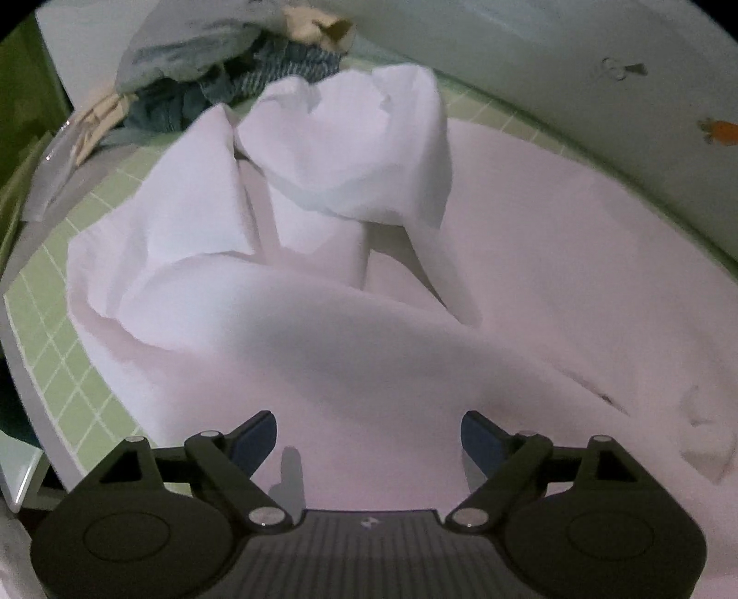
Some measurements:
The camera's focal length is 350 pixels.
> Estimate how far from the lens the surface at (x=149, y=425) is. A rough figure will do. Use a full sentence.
Relative to the camera, the surface at (x=149, y=425) sits at a depth of 17 centimeters.
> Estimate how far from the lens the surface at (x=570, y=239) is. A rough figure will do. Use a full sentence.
Relative to the camera, the surface at (x=570, y=239) sits at a depth of 25 centimeters.
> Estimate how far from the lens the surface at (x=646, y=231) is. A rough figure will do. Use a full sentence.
Relative to the camera, the surface at (x=646, y=231) sits at a depth of 26 centimeters.
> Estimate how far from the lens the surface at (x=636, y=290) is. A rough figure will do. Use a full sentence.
Relative to the camera, the surface at (x=636, y=290) sits at a depth of 22 centimeters.
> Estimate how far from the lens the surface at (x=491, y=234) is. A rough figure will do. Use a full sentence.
Relative to the camera, the surface at (x=491, y=234) sits at a depth of 25 centimeters.
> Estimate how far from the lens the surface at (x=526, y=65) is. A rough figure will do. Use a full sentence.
Relative to the camera, the surface at (x=526, y=65) sits at a depth of 28 centimeters.
